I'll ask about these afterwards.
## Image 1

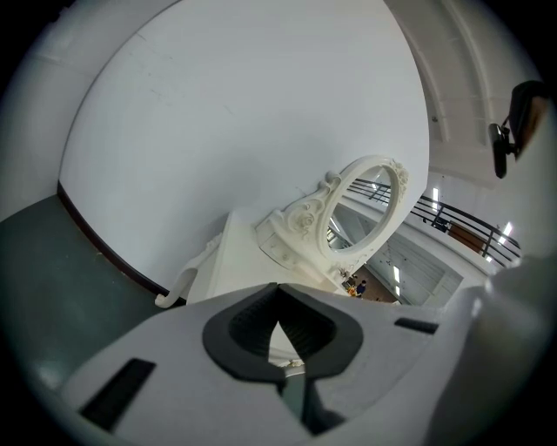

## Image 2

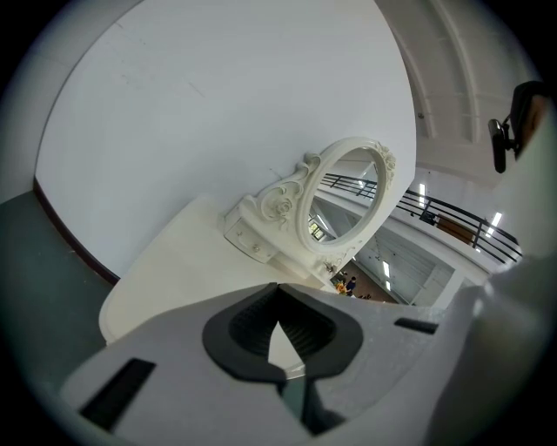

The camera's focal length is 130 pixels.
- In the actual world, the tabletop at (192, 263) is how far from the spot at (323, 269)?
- 626 millimetres
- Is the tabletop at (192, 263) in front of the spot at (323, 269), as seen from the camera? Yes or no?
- yes
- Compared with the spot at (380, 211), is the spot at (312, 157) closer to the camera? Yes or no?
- yes
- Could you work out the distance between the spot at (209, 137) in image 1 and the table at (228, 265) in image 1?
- 427 millimetres
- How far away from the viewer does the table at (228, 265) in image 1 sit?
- 250 millimetres
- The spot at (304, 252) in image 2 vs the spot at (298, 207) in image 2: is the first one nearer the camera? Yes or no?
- no
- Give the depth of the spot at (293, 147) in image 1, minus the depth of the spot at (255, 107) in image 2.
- 108 millimetres
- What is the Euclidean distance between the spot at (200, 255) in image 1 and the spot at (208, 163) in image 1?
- 356 millimetres
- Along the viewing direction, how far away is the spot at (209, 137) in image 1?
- 381 millimetres
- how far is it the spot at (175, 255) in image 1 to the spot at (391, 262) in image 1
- 6224 millimetres
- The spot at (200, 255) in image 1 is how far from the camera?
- 468 millimetres
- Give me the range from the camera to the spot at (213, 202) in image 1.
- 475 millimetres
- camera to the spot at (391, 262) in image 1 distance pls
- 4061 millimetres
